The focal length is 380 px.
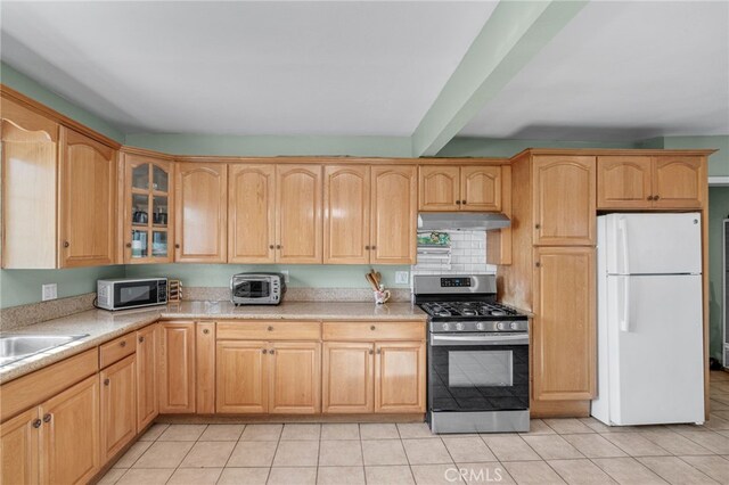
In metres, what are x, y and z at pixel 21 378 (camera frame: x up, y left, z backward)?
(-0.58, 1.47, -1.61)

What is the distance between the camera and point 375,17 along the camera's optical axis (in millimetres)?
1790

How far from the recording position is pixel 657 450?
8.54ft

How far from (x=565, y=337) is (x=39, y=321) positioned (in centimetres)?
378

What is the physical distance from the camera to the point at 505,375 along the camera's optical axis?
2861mm

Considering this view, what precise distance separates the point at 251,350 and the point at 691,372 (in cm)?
337

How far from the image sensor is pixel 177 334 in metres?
2.88

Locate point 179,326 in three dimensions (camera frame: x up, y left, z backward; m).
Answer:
(-0.64, 1.42, -2.89)

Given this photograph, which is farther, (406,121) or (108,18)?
(406,121)

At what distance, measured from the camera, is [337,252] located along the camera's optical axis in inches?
129

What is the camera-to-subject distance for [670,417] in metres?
2.86

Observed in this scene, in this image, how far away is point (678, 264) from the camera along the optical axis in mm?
2861

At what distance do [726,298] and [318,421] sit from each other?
4.68 metres

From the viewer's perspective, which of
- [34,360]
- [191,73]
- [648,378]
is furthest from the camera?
[648,378]

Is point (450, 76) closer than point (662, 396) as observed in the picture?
Yes

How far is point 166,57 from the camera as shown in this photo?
7.11 feet

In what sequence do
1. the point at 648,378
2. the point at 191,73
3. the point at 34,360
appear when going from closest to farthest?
the point at 34,360 → the point at 191,73 → the point at 648,378

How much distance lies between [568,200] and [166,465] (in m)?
3.42

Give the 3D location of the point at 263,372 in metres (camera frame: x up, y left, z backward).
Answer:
(-1.01, 0.78, -2.90)

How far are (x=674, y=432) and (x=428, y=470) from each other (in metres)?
2.00

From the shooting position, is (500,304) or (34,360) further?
(500,304)

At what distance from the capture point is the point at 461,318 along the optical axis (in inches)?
112

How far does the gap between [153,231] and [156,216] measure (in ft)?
0.42
